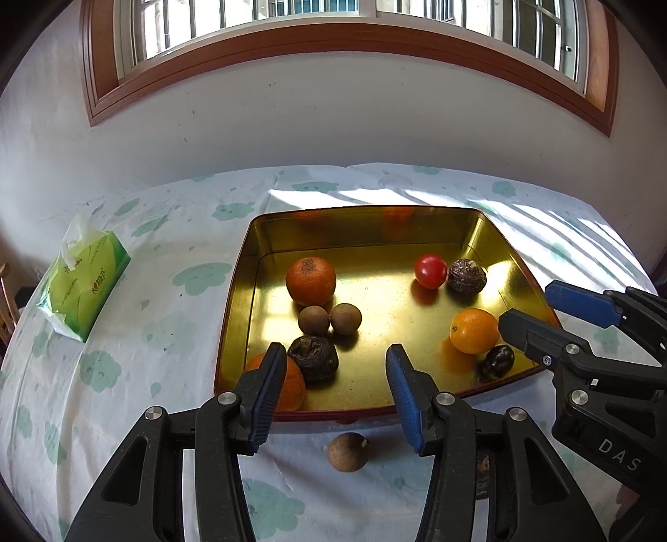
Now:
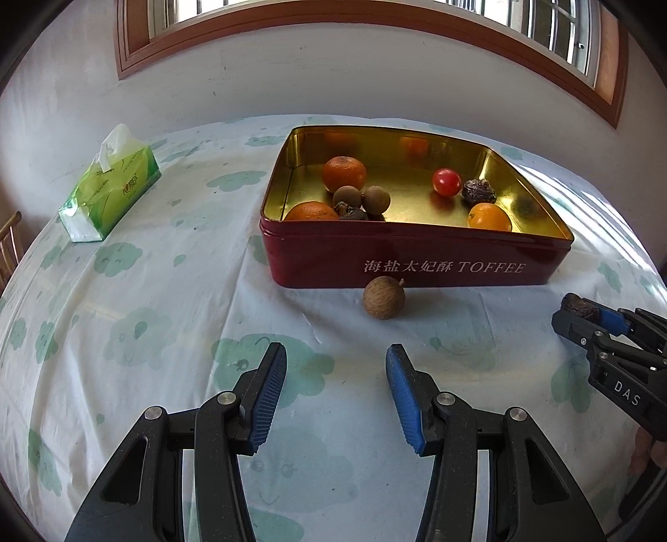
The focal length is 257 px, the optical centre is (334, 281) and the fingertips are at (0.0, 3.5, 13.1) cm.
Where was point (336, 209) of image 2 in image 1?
[299, 350]
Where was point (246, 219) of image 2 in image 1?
[211, 345]
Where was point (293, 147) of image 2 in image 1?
[256, 238]
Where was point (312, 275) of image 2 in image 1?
[281, 422]
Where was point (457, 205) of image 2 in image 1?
[442, 295]
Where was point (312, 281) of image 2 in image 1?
[281, 427]
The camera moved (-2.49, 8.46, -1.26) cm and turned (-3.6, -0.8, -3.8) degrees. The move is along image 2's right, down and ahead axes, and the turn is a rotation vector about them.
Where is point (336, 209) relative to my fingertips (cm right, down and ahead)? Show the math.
Match in image 1: (299, 350)
Lens distortion: small
Corrected for the turn = (299, 350) rotated by (3.6, 0.8, 3.8) degrees = (299, 331)
Shift in y = 331 - 209 = 122 px
Pixels from centre = 331 - 281 = 50 px
Depth = (focal length · move down - pixels from centre · move ahead) / shift = (257 · 8.46 - 50 · (-1.26)) / 122 = (2174.22 - (-63)) / 122 = 2237.22 / 122 = 18.3 cm
Right of the camera ≈ 0.1 cm
Down from the camera ≈ -5.3 cm
From the fingertips = (right, down, depth) - fingertips = (0.1, -5.3, 18.3) - (0.0, 3.5, 13.1) = (0.1, -8.8, 5.2) cm
If I closed now, would that point be between the fingertips? no
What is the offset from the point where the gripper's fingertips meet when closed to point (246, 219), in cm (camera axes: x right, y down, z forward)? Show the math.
Match in image 1: (211, 345)
Lens distortion: too large to triangulate
Depth by eye ≈ 20.8 cm
Right of the camera ≈ -7.7 cm
Down from the camera ≈ -5.4 cm
From the fingertips = (right, down, depth) - fingertips = (-7.7, -5.4, 20.8) - (0.0, 3.5, 13.1) = (-7.7, -8.9, 7.7) cm
If I closed now, would that point be between the fingertips? no
